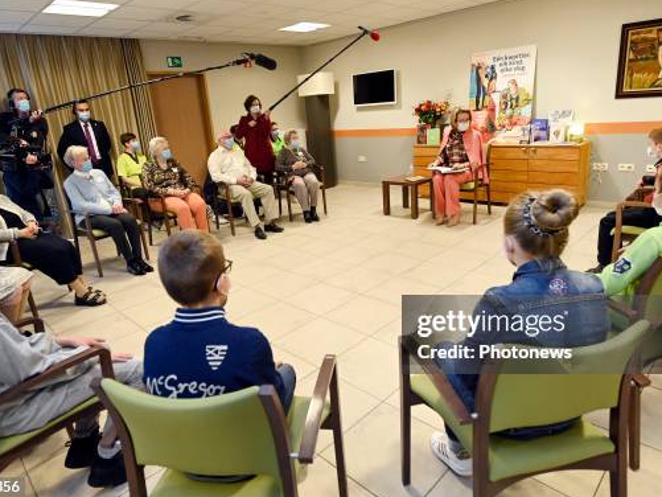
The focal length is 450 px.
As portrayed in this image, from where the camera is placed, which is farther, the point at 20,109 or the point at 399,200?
the point at 399,200

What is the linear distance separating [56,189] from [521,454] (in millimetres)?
5792

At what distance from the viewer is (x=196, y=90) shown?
6682mm

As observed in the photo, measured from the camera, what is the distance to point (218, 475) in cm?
107

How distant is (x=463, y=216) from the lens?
5.30 metres

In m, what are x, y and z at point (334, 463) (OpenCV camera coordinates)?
(0.01, 0.83, 1.75)

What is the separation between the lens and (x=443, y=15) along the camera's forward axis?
5976mm

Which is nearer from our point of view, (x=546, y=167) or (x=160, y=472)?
(x=160, y=472)

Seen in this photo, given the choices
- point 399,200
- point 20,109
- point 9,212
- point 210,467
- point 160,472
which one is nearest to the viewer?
point 210,467

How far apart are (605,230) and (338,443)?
2.63 meters

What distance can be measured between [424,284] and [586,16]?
3.76m

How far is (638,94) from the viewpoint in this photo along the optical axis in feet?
15.6

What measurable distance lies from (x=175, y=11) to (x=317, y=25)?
2.13 meters

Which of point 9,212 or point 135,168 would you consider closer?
point 9,212

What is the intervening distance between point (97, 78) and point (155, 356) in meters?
5.58

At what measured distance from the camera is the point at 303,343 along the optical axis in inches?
105

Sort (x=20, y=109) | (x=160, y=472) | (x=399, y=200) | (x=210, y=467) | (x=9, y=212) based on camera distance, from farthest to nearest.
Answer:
(x=399, y=200) → (x=20, y=109) → (x=9, y=212) → (x=160, y=472) → (x=210, y=467)

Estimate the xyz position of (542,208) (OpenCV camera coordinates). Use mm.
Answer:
(577, -110, 1243)

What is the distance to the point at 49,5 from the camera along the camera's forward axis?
398 cm

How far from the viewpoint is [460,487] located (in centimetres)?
160

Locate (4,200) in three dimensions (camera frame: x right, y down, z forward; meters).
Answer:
(-2.38, -0.35, 3.30)

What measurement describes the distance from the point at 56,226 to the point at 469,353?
5.15 meters

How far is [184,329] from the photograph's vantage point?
3.64ft
